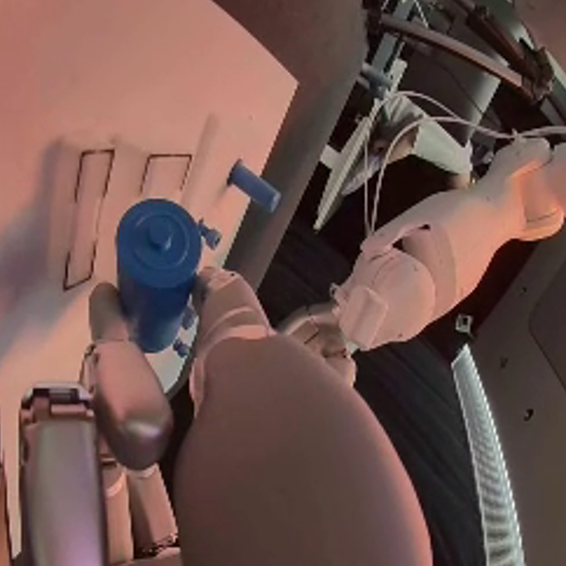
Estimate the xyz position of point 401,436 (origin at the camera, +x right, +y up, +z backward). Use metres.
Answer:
(0.670, -0.617, -1.613)

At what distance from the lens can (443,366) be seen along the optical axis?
261.7cm

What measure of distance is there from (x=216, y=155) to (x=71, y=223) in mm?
125

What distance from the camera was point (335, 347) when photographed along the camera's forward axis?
379 mm

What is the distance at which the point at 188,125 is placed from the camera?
0.581 feet

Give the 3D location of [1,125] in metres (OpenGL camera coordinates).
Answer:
(-0.084, 0.048, -0.071)

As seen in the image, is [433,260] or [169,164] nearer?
[169,164]

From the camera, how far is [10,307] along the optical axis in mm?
102

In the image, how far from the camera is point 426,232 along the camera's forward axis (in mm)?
384

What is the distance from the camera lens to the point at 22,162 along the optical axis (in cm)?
8.4

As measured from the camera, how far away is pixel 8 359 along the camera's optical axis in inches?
4.29

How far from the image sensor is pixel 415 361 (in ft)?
7.42

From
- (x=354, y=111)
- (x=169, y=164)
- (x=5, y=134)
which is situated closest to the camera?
(x=5, y=134)

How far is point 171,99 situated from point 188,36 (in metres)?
0.03

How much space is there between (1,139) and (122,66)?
0.186ft

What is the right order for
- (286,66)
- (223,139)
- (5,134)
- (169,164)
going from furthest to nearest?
(286,66) → (223,139) → (169,164) → (5,134)

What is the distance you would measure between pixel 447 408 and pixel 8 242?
2618 mm

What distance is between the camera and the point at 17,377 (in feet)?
0.39

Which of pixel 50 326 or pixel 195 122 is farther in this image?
pixel 195 122

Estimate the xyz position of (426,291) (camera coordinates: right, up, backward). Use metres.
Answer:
(0.166, -0.002, -0.359)

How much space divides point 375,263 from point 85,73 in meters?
0.34

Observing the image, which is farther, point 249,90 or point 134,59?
point 249,90
